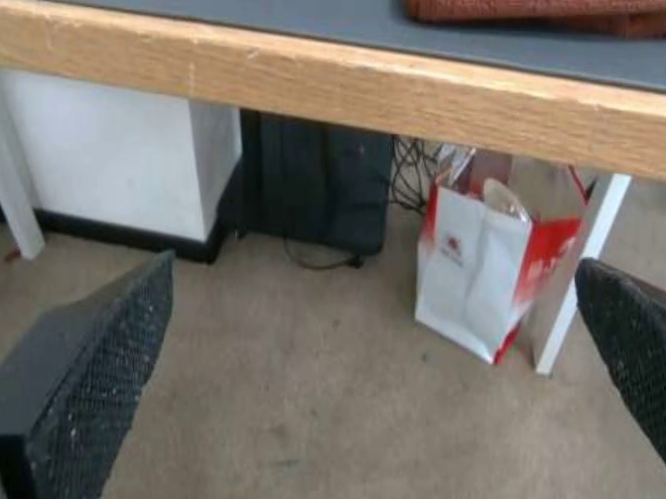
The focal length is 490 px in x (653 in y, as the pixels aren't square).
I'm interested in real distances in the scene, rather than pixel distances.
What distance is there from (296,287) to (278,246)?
0.12 m

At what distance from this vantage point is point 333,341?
1100 millimetres

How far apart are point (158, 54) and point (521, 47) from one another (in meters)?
0.16

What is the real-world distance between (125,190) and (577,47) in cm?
115.8

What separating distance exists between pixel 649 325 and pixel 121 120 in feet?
3.78

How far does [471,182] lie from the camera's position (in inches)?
45.01

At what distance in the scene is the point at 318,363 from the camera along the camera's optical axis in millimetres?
1062

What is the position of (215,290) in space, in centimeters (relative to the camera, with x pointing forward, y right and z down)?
(117.4, -28.5, 7.5)

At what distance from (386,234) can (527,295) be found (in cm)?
40.8

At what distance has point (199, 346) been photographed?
1066 mm

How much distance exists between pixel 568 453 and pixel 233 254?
0.84 meters

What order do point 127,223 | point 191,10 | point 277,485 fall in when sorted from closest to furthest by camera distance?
point 191,10, point 277,485, point 127,223

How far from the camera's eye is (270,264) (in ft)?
4.08

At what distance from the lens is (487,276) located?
3.362 feet

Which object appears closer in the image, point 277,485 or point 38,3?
point 38,3

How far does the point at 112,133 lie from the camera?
110.4cm

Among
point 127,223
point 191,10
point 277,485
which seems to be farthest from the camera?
point 127,223

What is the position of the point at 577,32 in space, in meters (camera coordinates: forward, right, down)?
(0.223, 0.114, -0.076)

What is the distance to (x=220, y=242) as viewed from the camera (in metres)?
1.28

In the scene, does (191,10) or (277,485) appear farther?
(277,485)

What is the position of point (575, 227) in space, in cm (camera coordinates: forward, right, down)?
(99.0, 49.8, -3.4)

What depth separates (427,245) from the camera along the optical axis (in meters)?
1.08

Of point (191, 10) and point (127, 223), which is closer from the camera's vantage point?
point (191, 10)
